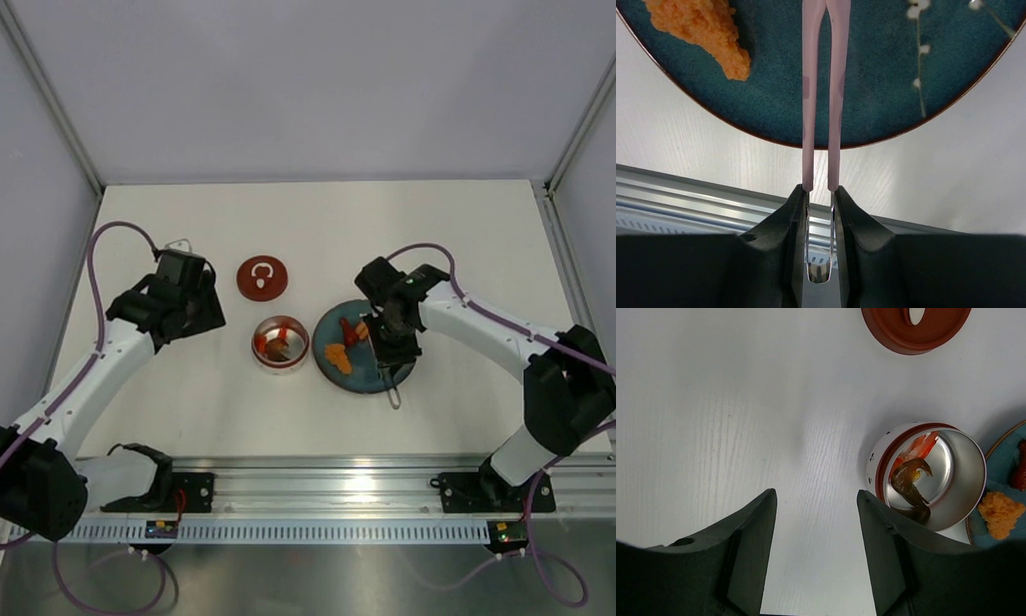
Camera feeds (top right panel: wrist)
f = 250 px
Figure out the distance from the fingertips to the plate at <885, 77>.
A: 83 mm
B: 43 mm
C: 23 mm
A: 83 mm
